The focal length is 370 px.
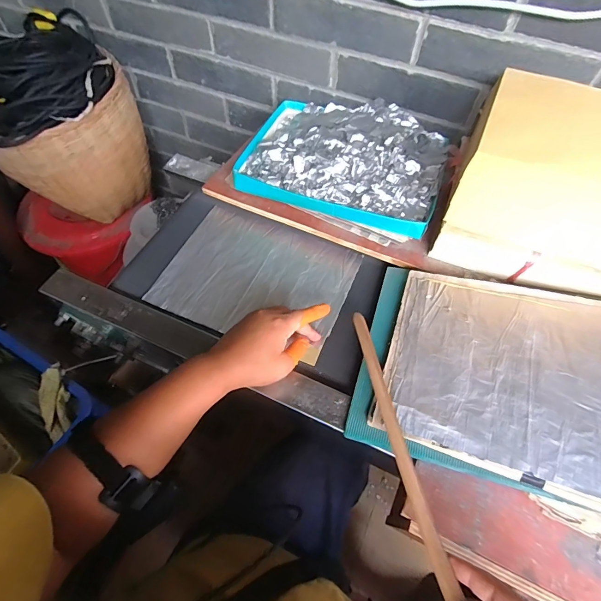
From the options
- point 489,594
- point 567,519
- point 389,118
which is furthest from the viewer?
point 389,118

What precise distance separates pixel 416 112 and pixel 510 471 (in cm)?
54.2

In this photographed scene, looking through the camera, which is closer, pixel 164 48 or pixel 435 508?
pixel 435 508

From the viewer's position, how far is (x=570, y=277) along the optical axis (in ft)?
1.470

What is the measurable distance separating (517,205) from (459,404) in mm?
242

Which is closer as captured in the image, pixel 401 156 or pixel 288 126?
pixel 401 156

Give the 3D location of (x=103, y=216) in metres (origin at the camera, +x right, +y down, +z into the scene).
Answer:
(-0.481, -0.205, 0.899)

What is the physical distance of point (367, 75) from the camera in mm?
601

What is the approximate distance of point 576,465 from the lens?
322 millimetres

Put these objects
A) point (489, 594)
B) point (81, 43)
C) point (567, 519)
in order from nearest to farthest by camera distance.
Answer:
1. point (489, 594)
2. point (567, 519)
3. point (81, 43)

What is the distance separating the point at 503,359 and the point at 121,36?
36.12 inches

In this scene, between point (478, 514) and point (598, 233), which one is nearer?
point (478, 514)

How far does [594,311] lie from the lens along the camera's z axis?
405 mm

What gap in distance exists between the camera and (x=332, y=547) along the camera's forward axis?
47.1 cm

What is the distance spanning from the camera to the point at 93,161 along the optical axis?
75.3 cm

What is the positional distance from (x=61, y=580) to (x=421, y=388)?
36.6 cm

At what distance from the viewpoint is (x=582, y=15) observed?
44.2cm

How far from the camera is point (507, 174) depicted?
414mm

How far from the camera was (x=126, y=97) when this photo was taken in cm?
75.4

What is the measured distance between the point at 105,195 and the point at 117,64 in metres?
0.268

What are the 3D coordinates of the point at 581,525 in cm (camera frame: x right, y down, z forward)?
(25.9, 20.8, 33.8)

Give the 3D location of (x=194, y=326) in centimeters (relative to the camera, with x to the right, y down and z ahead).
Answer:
(-14.4, 3.5, 49.9)

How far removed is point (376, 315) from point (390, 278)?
0.060 meters
